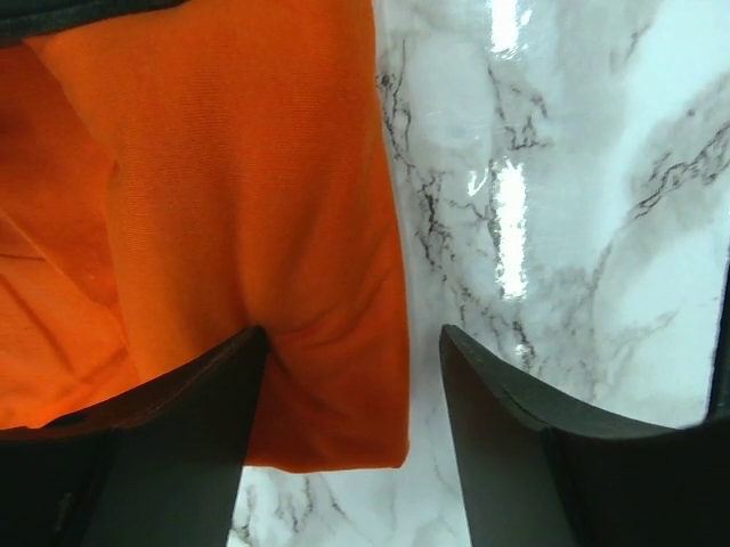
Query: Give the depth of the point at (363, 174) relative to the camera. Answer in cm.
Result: approx. 12.4 cm
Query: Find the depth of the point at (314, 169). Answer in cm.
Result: approx. 11.5 cm
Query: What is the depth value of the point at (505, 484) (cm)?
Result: approx. 7.9 cm
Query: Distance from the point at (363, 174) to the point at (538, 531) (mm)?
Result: approx. 92 mm
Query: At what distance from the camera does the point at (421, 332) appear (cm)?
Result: approx. 16.3 cm
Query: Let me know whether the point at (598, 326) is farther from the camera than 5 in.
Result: yes
